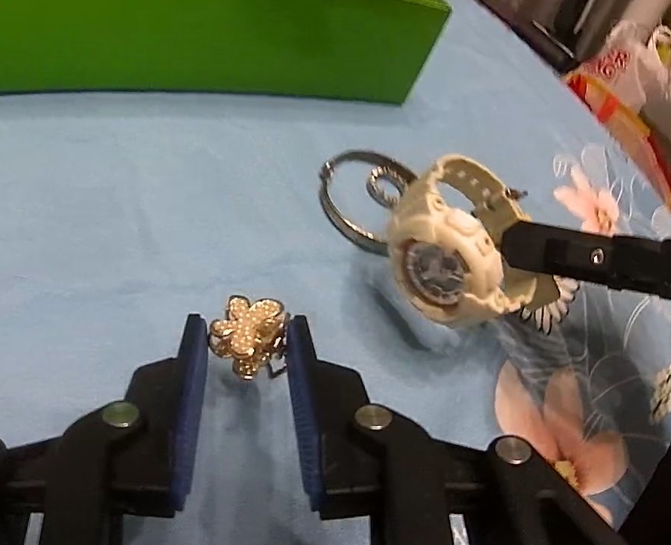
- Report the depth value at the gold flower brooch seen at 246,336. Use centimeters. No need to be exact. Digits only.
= 13
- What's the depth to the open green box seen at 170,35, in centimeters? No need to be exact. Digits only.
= 18
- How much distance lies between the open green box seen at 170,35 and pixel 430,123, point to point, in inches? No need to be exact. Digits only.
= 7
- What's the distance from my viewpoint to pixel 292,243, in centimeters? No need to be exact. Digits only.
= 19
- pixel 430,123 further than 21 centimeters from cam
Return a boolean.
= true
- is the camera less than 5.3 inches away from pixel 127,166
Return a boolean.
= false
